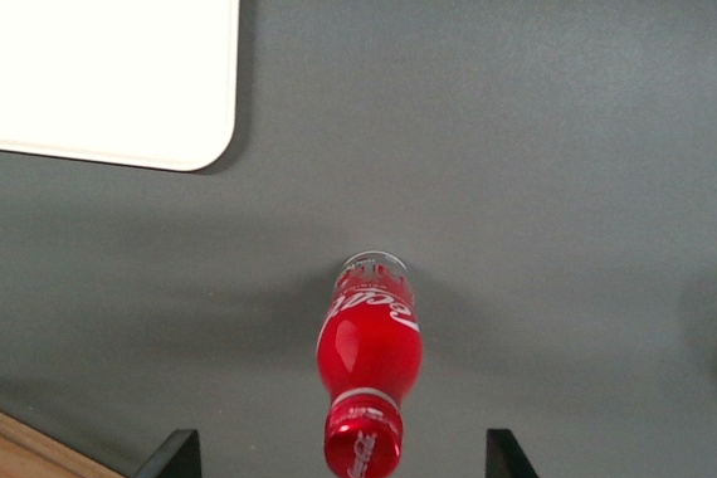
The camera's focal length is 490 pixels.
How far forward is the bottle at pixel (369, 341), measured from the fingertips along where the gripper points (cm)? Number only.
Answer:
5.7
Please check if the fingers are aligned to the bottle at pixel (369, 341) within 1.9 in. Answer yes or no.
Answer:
Yes
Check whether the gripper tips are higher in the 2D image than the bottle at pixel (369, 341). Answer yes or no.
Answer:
No
